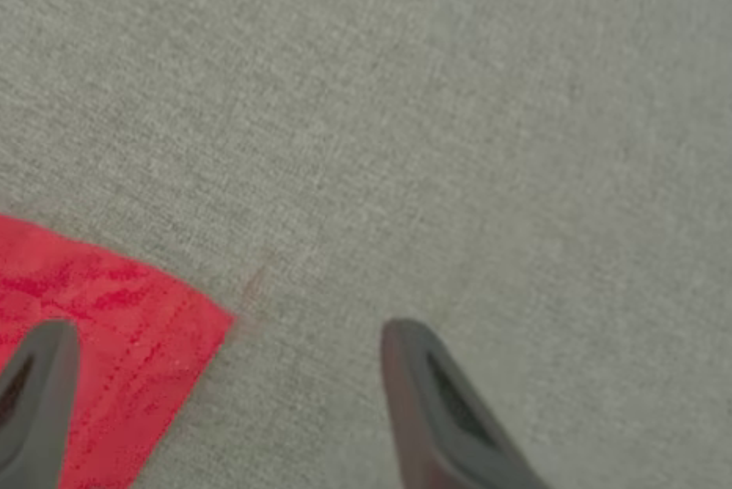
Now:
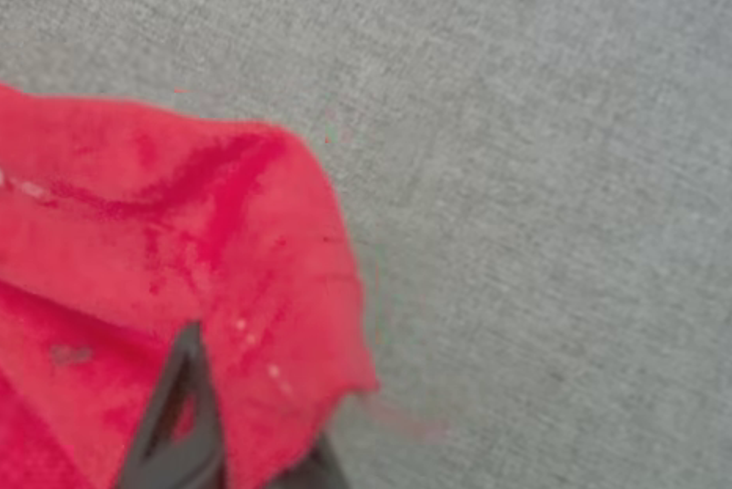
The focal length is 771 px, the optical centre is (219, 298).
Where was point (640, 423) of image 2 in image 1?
out of view
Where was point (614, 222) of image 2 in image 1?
[298, 440]
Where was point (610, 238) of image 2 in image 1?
[292, 456]
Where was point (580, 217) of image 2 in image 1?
[267, 437]
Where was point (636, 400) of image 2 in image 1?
out of view
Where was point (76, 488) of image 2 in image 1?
out of view
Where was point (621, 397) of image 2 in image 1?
out of view
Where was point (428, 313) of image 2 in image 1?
out of view
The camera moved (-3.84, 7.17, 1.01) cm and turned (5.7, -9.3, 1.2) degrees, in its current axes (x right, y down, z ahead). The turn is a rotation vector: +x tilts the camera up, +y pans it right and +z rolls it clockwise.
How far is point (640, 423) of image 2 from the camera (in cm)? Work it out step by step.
Match in image 1: out of view, so can't triangulate
Depth ≈ 16.4 cm
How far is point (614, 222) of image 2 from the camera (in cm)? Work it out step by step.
Match in image 1: (298, 440)
Lens distortion: small
With the camera's turn undone = (298, 440) rotated by (-5.7, 9.3, -1.2) degrees = (435, 524)
Parallax in y = 524 - 222 = 302 px
Pixels from centre = 524 - 298 = 226 px
Depth = (focal length × move down - pixels from centre × move ahead) / parallax = (771 × 7.17 - 226 × 1.01) / 302 = (5528.07 - 228.26) / 302 = 5299.81 / 302 = 17.5 cm
